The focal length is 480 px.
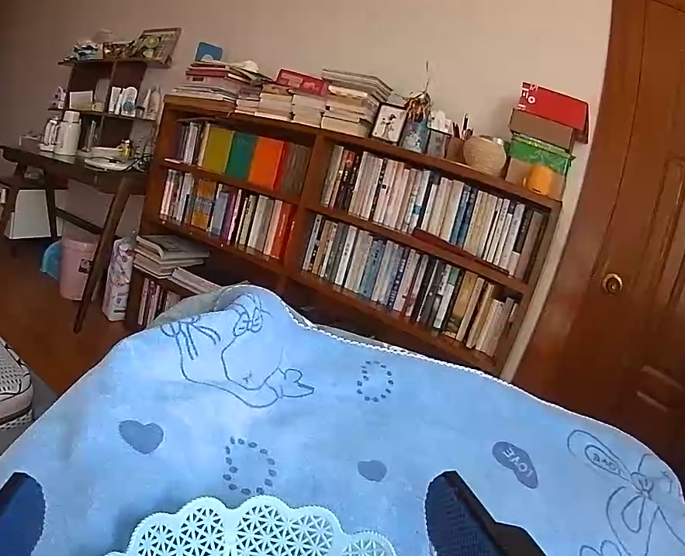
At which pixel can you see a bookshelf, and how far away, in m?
(353, 225), 1.658 m

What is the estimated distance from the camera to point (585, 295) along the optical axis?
1476 mm

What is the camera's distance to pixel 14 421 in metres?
0.84

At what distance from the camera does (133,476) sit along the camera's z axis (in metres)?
0.27

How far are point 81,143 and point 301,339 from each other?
240.2 cm

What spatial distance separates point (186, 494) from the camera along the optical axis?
11.45 inches

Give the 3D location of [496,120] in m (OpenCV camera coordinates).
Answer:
(0.541, -0.535, 1.509)

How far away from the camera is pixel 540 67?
4.715 ft

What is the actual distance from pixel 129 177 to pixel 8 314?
884 millimetres

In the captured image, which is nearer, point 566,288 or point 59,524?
point 59,524

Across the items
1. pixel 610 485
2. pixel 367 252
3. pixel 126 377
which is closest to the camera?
pixel 126 377

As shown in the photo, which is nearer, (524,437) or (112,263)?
(524,437)

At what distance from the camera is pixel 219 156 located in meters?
1.94

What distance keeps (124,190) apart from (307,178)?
2.860 ft

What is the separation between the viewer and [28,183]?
2541 mm

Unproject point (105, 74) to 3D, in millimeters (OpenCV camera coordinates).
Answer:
(-1292, -1244, 2372)

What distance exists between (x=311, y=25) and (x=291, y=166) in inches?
25.88

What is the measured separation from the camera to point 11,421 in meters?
0.83

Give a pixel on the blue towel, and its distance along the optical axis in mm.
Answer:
(299, 426), 454 mm
